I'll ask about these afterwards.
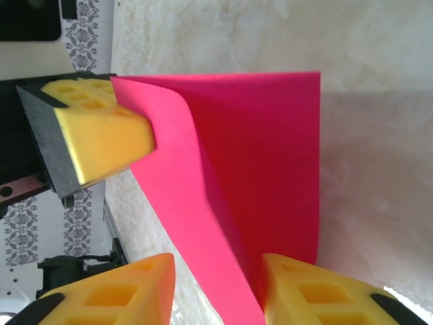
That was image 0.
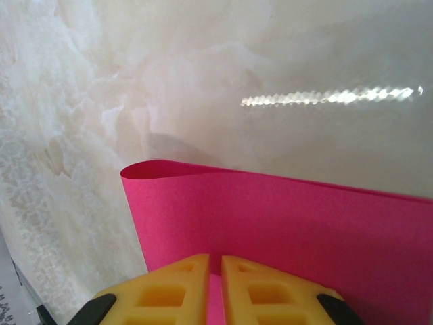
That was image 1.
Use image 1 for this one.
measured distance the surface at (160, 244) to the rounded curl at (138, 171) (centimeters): 3.0
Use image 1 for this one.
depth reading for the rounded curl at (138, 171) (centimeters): 10.1
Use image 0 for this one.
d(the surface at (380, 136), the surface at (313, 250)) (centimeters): 6.0
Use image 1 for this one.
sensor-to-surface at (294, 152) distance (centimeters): 6.4
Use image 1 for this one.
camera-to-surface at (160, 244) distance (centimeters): 10.3
